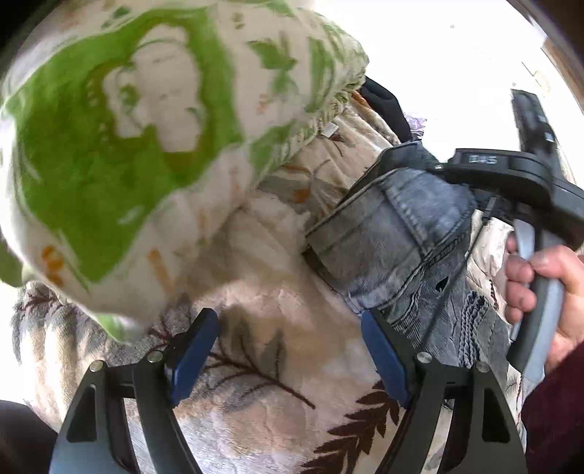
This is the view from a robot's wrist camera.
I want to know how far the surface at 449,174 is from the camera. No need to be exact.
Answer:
0.14 m
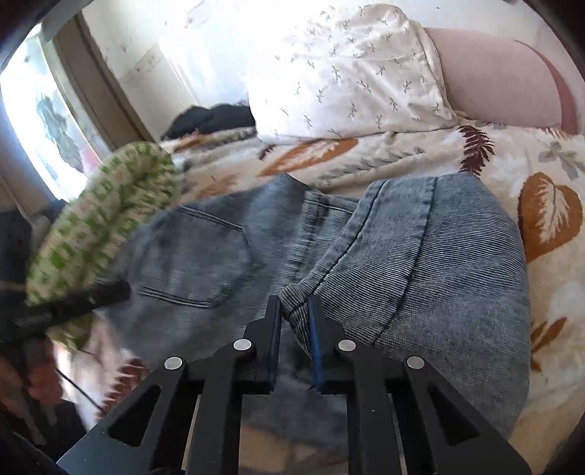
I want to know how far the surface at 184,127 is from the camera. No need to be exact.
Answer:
0.56 m
